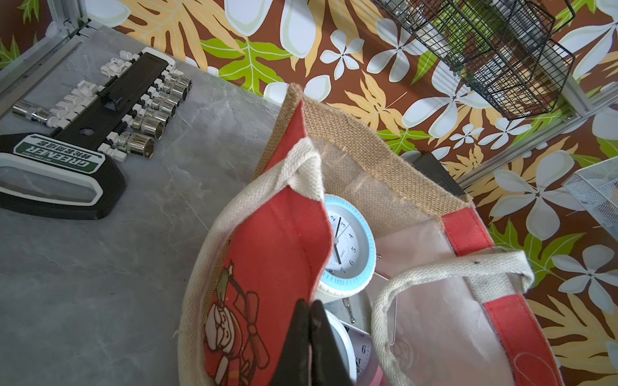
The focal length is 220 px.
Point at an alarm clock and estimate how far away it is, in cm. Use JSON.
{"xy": [351, 267], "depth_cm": 18.5}
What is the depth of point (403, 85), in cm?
55.9
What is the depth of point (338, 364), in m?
0.06
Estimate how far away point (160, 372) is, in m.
0.21
